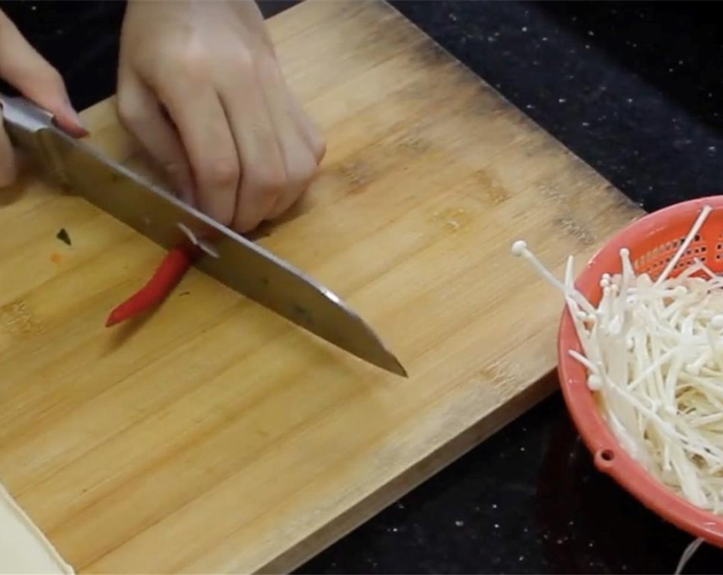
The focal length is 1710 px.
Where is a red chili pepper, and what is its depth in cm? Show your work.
Position in the image: (156, 285)
Endpoints: (106, 327), (196, 247)
Span in pixels = √((196 - 106)² + (327 - 247)²) = 120 px
True span ≈ 5.0 cm
Distance = focal length × true span / span in pixels = 1710 × 5.0 / 120 = 71.2 cm
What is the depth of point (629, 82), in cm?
82.8
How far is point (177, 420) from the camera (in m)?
0.680
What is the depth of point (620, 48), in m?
0.845
